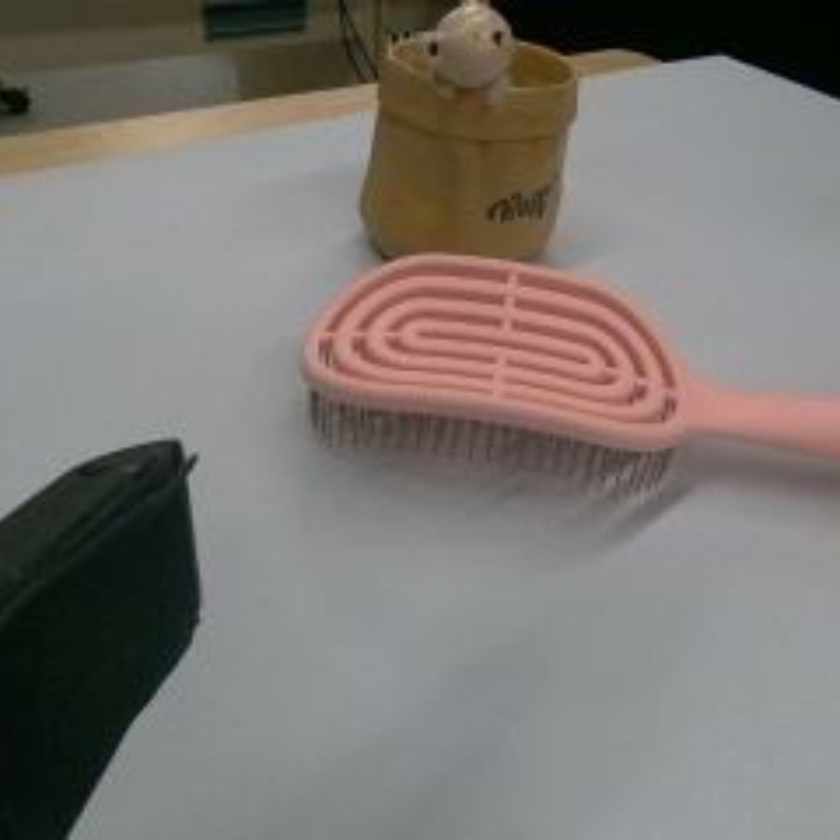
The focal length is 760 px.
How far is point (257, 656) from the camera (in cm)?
17.6
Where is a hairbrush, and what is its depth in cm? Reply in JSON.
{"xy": [526, 369], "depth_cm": 22.3}
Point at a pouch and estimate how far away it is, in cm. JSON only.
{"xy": [467, 155], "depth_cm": 27.7}
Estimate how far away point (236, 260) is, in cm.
30.7
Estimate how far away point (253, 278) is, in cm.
29.8
